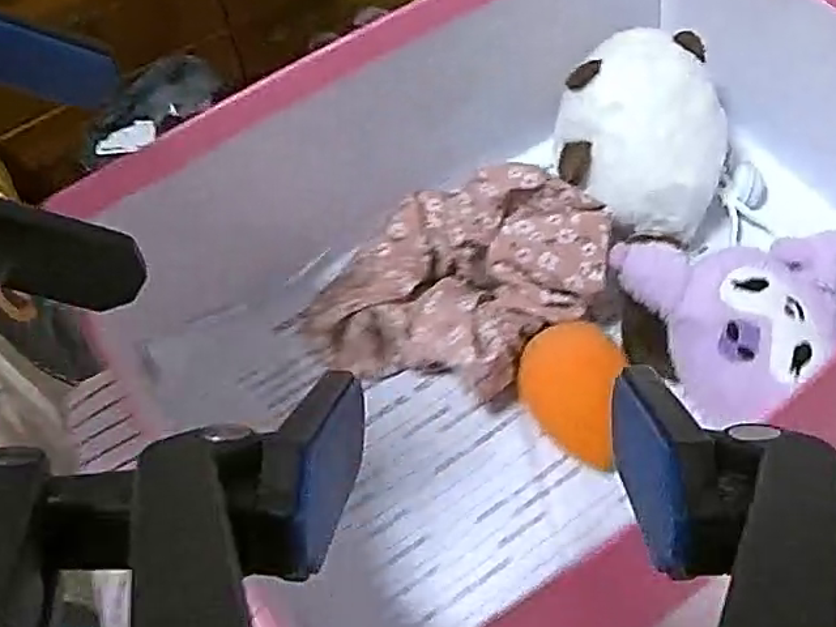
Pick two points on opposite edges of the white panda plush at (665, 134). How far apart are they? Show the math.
Real span ≈ 7.0 cm
Edges: (557, 119), (729, 144)
Span in pixels = sqrt((729 - 557)^2 + (144 - 119)^2) = 174 px
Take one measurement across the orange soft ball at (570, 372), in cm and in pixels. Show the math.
Real span ≈ 4.7 cm
Edges: (561, 450), (577, 320)
Span in pixels = sqrt((577 - 561)^2 + (450 - 320)^2) = 131 px
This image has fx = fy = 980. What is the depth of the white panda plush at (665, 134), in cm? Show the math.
Depth = focal length * real span / span in pixels = 980 * 7.0 / 174 = 39.4 cm
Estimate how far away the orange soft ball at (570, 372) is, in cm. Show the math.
Depth = focal length * real span / span in pixels = 980 * 4.7 / 131 = 35.2 cm
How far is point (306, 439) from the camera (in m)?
0.11
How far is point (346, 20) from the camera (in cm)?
168.0
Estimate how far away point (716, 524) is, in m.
0.10
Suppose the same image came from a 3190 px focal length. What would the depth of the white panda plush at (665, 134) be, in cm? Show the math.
Depth = focal length * real span / span in pixels = 3190 * 7.0 / 174 = 128.3 cm
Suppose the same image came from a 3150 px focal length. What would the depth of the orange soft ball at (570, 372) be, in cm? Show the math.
Depth = focal length * real span / span in pixels = 3150 * 4.7 / 131 = 113.0 cm
